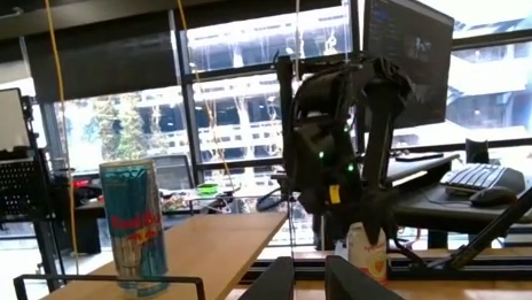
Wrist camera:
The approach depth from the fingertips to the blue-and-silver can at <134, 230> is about 8.9 inches.
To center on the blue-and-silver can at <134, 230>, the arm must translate left.
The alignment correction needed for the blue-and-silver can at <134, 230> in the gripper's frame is 5.6 inches left and 3.4 inches down.
